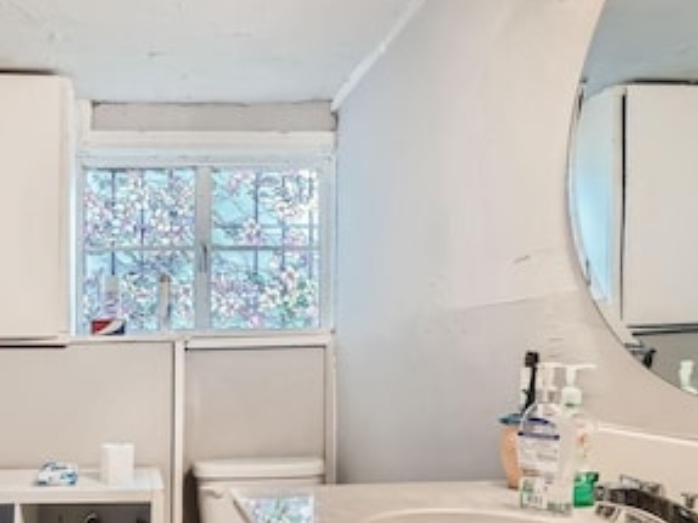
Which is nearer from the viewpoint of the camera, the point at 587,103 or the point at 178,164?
the point at 587,103

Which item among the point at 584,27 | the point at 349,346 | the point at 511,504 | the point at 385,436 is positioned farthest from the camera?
the point at 349,346

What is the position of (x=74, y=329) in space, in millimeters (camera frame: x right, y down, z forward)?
(-944, 230, 2046)

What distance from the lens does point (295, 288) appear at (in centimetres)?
240

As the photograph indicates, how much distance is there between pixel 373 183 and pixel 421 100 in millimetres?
357

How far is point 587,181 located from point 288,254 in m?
1.39

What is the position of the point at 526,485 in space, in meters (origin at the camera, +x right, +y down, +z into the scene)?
(0.25, 0.34, 1.01)

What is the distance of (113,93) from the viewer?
2145 millimetres

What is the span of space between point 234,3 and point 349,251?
87 centimetres

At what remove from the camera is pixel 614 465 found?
3.46 feet

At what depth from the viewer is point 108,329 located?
203cm

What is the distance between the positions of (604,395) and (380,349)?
82 centimetres

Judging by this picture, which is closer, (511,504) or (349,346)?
(511,504)

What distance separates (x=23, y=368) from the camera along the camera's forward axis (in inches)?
75.4

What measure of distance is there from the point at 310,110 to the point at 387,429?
1204 millimetres

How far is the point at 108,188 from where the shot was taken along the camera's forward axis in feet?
7.42

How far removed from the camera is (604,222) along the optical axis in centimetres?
113

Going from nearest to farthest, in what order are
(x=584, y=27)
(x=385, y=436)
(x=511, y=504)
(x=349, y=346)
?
(x=511, y=504) → (x=584, y=27) → (x=385, y=436) → (x=349, y=346)

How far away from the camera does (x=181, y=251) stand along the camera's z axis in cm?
231

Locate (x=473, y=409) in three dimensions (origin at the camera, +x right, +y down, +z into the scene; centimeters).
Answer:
(24, 31, 140)

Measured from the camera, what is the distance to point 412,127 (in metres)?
1.76

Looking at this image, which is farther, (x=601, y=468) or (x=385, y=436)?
(x=385, y=436)

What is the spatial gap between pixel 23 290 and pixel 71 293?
177 millimetres
